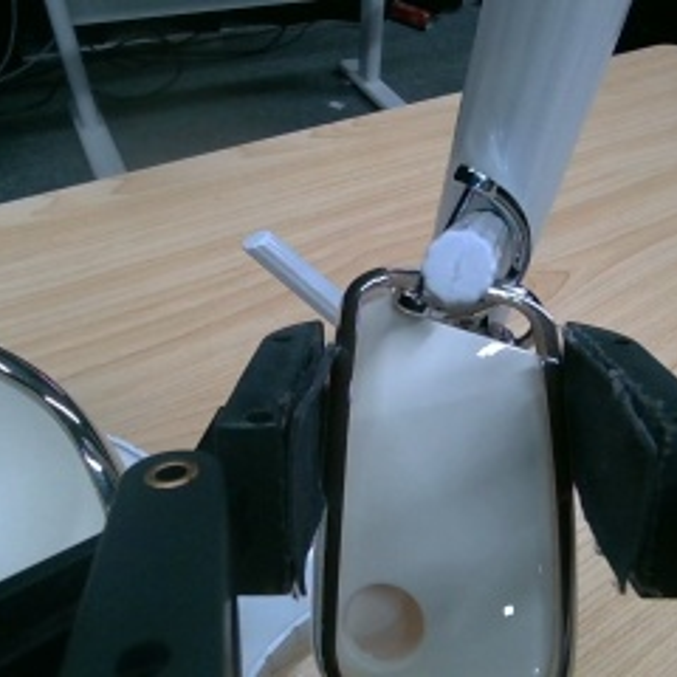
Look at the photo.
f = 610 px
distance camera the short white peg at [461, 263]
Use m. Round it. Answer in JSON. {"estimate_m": 0.08}
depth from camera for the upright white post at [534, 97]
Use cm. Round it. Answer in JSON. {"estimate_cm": 7}
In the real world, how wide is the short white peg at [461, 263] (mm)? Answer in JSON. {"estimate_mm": 13}
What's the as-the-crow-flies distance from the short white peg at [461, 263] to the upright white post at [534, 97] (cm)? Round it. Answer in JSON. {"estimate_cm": 2}
